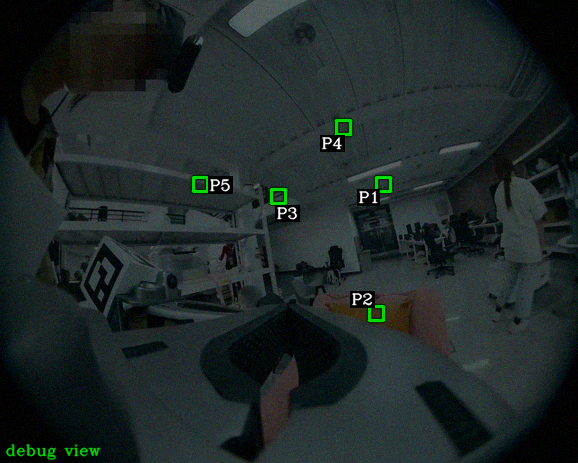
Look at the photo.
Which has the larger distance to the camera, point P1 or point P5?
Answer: point P1
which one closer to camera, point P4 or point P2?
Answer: point P2
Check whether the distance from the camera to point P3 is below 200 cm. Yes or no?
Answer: No.
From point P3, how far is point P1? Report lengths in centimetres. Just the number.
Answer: 378
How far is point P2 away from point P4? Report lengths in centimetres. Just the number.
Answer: 220
